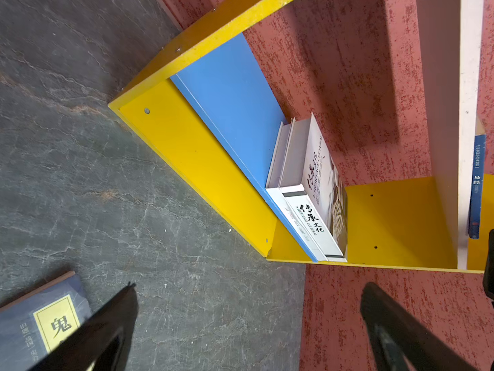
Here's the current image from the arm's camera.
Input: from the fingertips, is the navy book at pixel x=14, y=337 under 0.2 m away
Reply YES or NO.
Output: NO.
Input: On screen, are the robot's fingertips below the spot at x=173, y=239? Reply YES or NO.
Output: YES.
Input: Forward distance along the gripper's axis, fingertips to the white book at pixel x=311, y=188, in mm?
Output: It's 267 mm.
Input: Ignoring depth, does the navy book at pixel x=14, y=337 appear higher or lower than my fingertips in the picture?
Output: In the picture, the navy book at pixel x=14, y=337 appears lower than the fingertips.
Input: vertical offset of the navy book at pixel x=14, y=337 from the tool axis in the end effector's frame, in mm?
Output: Move 147 mm down.
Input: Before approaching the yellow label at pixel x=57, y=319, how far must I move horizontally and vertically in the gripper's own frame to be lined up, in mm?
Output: It's 202 mm left and 154 mm down.
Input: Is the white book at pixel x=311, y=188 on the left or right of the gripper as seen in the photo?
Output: Right for the white book at pixel x=311, y=188.
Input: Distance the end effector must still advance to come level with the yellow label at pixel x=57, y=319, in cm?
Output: About 8.3 cm.
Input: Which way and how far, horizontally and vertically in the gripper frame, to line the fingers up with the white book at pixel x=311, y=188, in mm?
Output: Move 105 mm right and 118 mm down.
